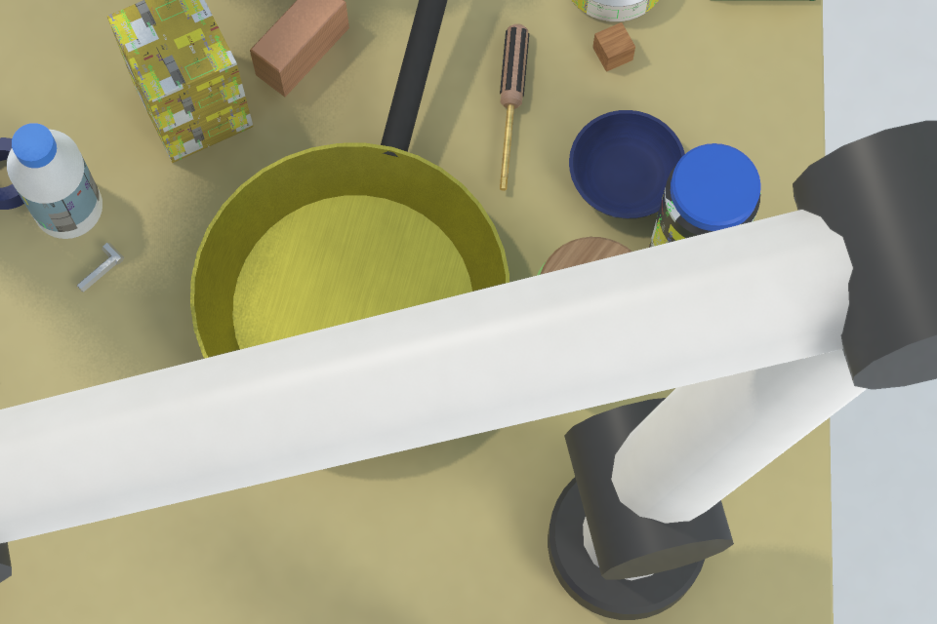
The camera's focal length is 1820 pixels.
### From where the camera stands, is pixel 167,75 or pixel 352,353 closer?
pixel 352,353

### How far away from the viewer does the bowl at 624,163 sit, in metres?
1.44

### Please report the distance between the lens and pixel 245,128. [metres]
1.45

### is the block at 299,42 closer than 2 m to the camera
yes

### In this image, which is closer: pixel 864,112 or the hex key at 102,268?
hex key at 102,268

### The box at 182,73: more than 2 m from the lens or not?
no

